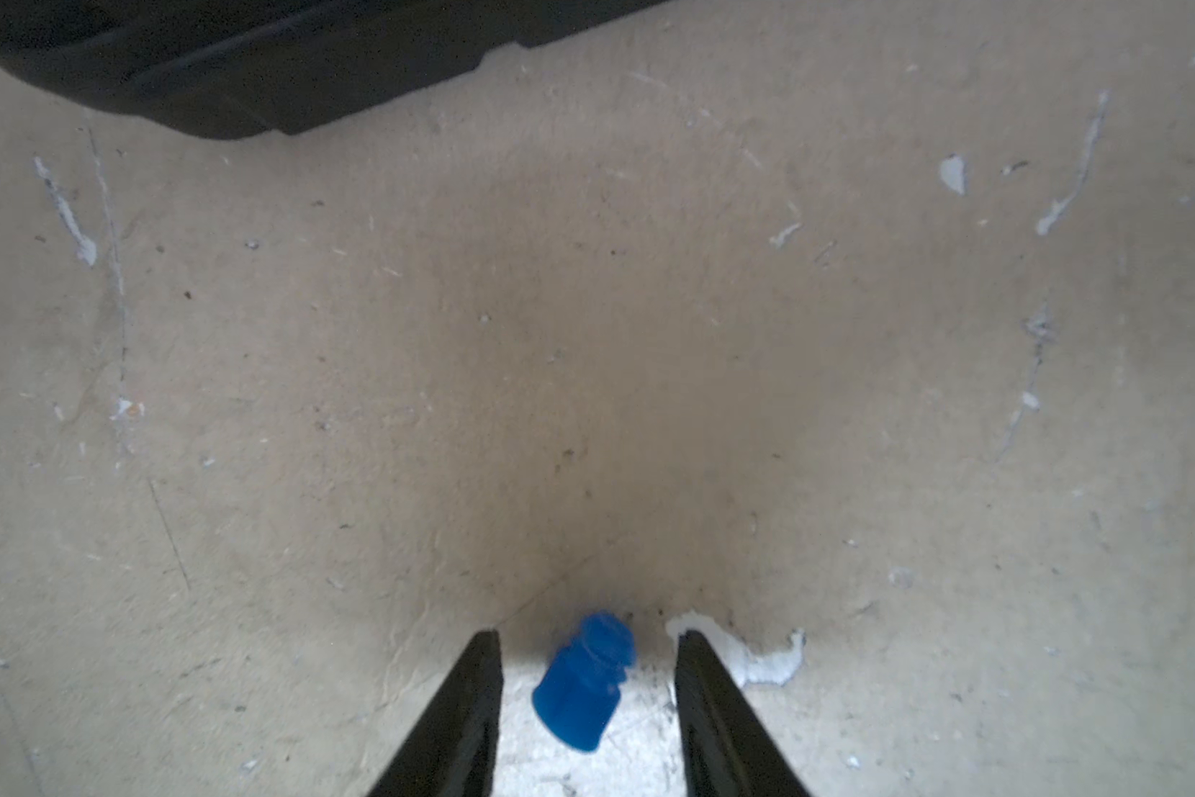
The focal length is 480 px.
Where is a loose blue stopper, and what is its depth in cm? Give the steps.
Location: (573, 695)
Edge pixels: (551, 661), (620, 694)
Size in pixels = √((620 − 551)² + (694 − 661)²) = 76 px
Actual size ≈ 1.5 cm
Distance = focal length × actual size ÷ size in pixels = 480 × 1.5 ÷ 76 = 9.5 cm
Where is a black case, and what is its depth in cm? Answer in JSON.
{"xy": [272, 45], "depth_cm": 7.5}
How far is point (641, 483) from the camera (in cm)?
10.7
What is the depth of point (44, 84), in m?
0.074
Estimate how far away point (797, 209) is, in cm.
10.4
